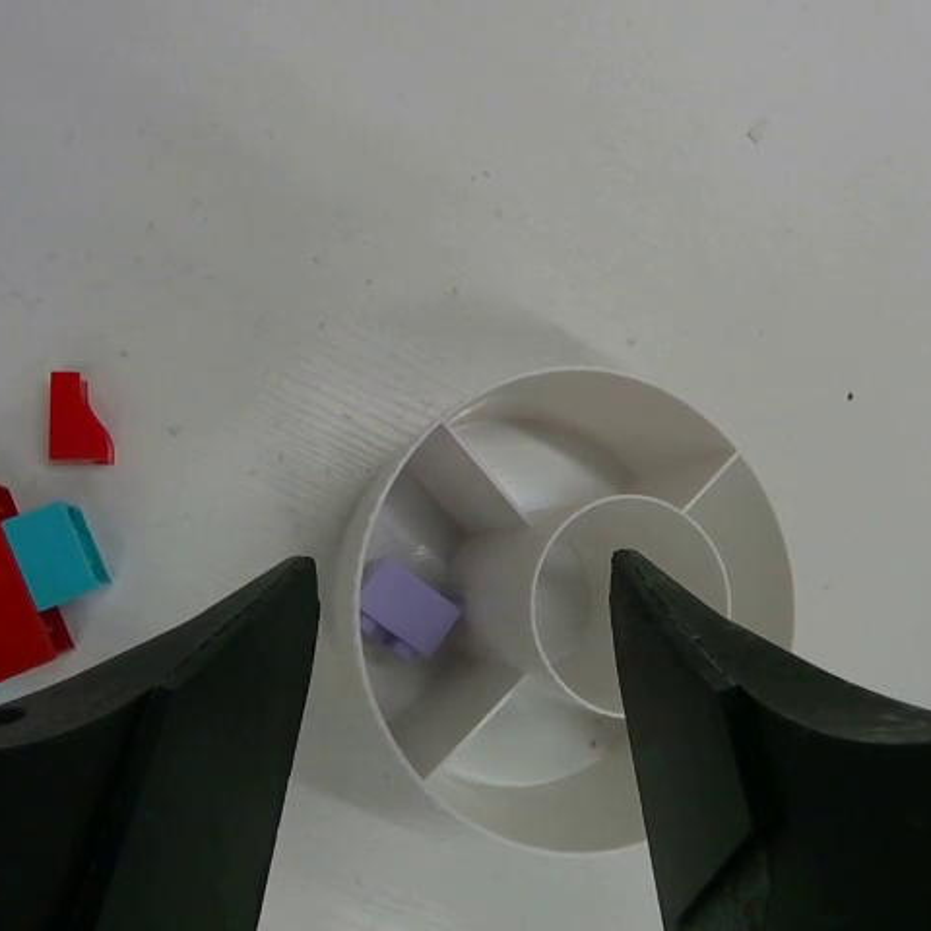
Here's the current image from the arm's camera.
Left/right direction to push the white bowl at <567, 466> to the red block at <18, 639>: left.
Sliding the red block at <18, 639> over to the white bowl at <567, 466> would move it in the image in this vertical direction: up.
